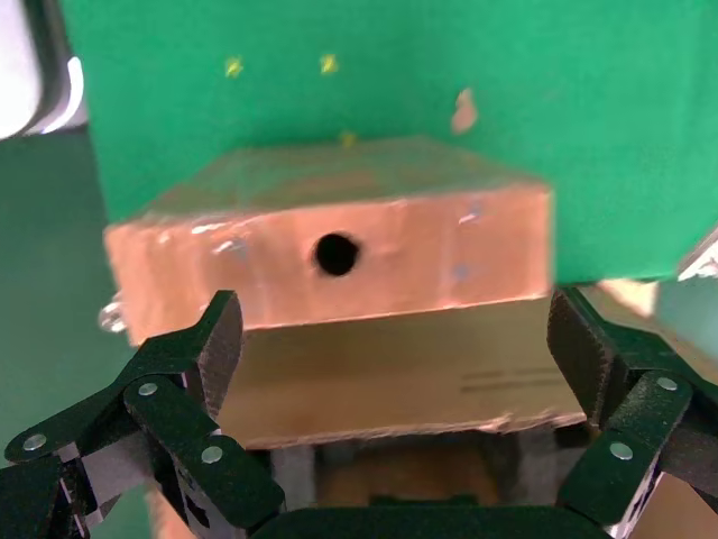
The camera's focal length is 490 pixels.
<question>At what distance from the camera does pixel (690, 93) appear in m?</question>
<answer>0.312 meters</answer>
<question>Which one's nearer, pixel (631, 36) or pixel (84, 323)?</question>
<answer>Pixel (631, 36)</answer>
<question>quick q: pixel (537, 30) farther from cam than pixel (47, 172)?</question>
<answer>Nope</answer>
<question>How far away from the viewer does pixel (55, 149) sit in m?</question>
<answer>0.345 meters</answer>
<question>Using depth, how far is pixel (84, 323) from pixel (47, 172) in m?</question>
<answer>0.119 meters</answer>
